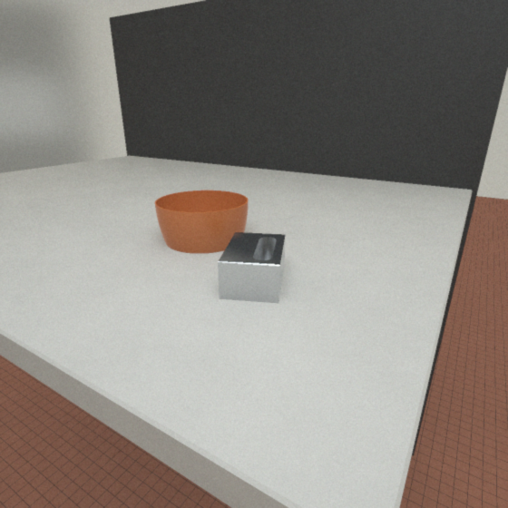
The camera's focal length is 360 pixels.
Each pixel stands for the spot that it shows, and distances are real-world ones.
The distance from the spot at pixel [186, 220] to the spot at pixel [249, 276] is 5 inches.
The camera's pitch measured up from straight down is 68°.
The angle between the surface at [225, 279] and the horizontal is 90°.
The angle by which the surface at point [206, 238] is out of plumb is 11°.
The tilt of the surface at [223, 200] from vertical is 5°.
